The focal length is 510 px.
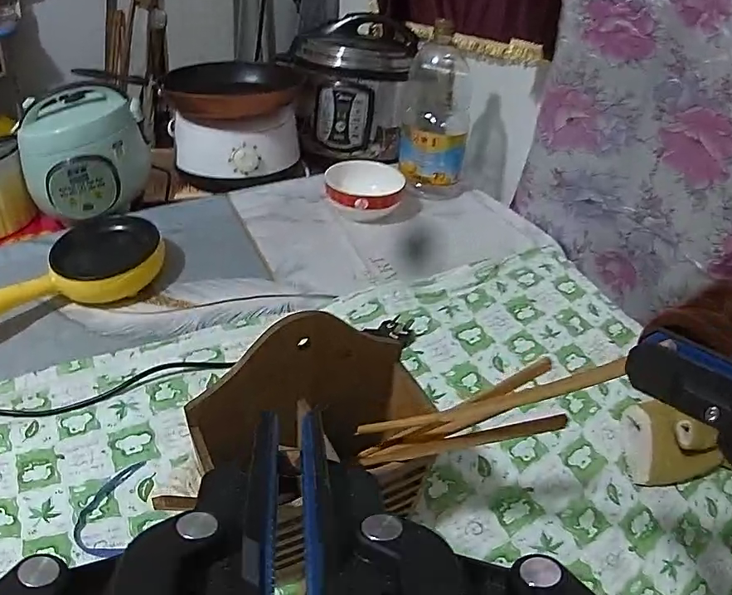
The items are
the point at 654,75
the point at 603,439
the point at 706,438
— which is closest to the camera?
the point at 706,438

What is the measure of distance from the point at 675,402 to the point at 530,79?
0.782 meters

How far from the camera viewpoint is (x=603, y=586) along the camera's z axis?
0.343m

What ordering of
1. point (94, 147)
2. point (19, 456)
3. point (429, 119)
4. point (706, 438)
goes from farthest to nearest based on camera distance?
1. point (429, 119)
2. point (94, 147)
3. point (706, 438)
4. point (19, 456)

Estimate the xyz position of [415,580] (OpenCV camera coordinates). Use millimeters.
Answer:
(9, 42, 69)

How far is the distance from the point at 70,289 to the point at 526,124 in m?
0.766

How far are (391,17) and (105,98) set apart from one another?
60.8 cm

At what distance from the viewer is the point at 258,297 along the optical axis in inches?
23.61

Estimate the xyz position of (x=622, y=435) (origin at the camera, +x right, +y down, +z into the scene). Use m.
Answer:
(0.265, 0.136, 0.459)

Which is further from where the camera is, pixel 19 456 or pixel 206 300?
pixel 206 300

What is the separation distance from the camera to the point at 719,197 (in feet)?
1.708

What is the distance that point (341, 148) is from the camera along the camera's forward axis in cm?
88.8

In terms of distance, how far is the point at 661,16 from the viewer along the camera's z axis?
50.4 cm

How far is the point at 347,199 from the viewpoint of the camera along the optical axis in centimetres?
71.6

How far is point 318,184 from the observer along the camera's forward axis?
0.837 meters

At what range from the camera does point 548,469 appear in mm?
434

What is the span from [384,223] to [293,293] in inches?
8.41

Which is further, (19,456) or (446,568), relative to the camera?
(19,456)

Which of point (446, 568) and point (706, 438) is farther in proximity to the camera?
point (706, 438)

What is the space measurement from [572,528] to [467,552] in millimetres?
100

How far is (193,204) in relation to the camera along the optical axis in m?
0.764

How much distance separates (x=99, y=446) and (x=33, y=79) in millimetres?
2100

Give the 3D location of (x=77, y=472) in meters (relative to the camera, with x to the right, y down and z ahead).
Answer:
(-0.247, 0.155, 0.375)
